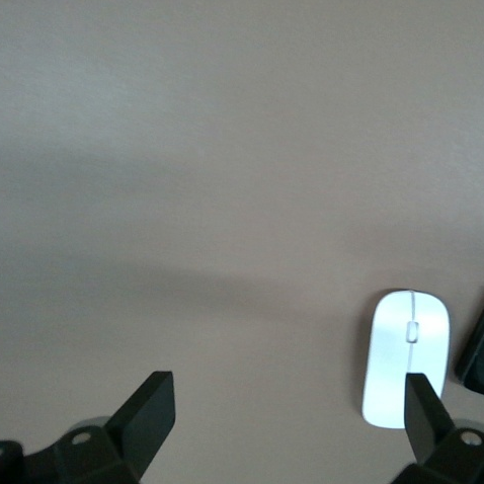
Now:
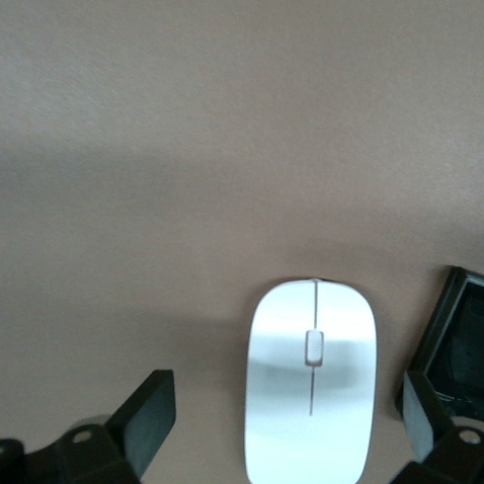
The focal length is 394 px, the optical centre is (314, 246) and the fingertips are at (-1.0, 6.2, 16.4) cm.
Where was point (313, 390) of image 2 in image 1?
[410, 358]
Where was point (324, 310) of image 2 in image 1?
[418, 309]
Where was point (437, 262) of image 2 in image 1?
out of view
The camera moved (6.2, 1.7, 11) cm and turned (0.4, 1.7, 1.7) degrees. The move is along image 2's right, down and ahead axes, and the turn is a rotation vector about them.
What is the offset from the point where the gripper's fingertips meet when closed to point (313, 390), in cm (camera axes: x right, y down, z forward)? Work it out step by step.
Same point in image 1: (410, 358)
Lens distortion: small
Corrected for the turn = (410, 358) rotated by (-0.4, -1.7, -1.7) degrees = (401, 357)
Disparity in x = 401 - 313 = 88 px
Pixels from centre = 401 - 314 = 87 px
Depth = (focal length * move right - pixels from centre * move ahead) / disparity = (394 * 6.2 - 87 * 11) / 88 = (2442.8 - 957) / 88 = 1485.8 / 88 = 16.9 cm
Right of the camera = (x - centre x) * depth / focal length = (313 - 314) * 16.9 / 394 = 0.0 cm
Down from the camera = (y - centre y) * depth / focal length = (390 - 246) * 16.9 / 394 = 6.2 cm
Offset = (right, down, depth) - fingertips = (0.0, 6.2, 16.9) - (-1.0, 6.2, 16.4) = (1.0, 0.0, 0.5) cm
Is that point where the fingertips would close? yes
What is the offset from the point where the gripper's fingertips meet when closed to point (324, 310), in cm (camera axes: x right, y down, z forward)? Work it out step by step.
Same point in image 1: (418, 309)
Lens distortion: small
Corrected for the turn = (418, 309) rotated by (-0.4, -1.7, -1.7) degrees = (408, 308)
Disparity in x = 408 - 324 = 84 px
Pixels from centre = 408 - 314 = 94 px
Depth = (focal length * move right - pixels from centre * move ahead) / disparity = (394 * 6.2 - 94 * 11) / 84 = (2442.8 - 1034) / 84 = 1408.8 / 84 = 16.8 cm
Right of the camera = (x - centre x) * depth / focal length = (324 - 314) * 16.8 / 394 = 0.4 cm
Down from the camera = (y - centre y) * depth / focal length = (310 - 246) * 16.8 / 394 = 2.7 cm
Offset = (right, down, depth) - fingertips = (0.4, 2.7, 16.8) - (-1.0, 6.2, 16.4) = (1.4, -3.5, 0.4) cm
Is that point where the fingertips would close? no
